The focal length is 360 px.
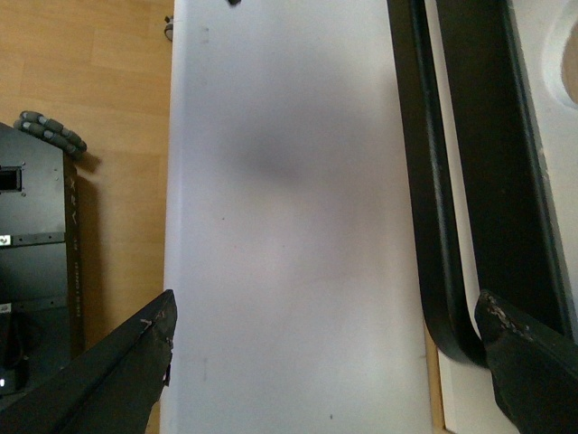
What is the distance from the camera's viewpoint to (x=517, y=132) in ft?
0.35

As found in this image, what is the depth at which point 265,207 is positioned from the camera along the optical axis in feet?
0.85

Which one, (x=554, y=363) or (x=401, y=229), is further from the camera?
(x=401, y=229)

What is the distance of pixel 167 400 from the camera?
0.22 meters

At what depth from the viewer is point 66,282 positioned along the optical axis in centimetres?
79.3

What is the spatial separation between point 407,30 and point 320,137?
153mm

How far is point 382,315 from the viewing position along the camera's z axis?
268 millimetres

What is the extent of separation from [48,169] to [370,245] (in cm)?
84.6

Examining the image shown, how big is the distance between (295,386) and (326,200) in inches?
5.26

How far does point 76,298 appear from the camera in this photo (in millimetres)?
840

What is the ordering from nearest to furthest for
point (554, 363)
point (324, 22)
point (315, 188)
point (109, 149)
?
1. point (554, 363)
2. point (315, 188)
3. point (324, 22)
4. point (109, 149)

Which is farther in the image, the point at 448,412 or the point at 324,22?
the point at 324,22

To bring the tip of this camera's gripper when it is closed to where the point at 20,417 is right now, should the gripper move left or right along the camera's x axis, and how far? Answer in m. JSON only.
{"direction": "left", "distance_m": 0.053}

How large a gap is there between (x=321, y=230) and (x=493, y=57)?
0.17 m

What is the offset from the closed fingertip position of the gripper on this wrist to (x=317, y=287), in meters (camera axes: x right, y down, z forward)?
(0.012, 0.025, 0.159)

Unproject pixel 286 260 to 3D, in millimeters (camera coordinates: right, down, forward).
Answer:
(-2, 28, 257)

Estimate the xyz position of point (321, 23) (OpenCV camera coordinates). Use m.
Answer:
(0.027, -0.170, 0.307)

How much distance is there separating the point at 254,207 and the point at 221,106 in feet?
0.26

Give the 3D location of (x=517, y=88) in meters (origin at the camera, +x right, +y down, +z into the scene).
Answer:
(0.070, -0.041, 0.109)

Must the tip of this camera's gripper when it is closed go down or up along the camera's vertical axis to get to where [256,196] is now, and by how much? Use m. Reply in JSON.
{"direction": "up", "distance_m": 0.040}

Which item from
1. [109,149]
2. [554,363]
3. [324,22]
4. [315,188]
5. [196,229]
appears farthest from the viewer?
[109,149]

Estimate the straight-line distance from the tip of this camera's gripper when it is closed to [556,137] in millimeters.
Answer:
87

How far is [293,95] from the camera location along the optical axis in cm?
28.5

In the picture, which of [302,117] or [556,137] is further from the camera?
[302,117]

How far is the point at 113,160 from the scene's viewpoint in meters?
0.96

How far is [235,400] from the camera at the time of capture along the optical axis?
0.23m
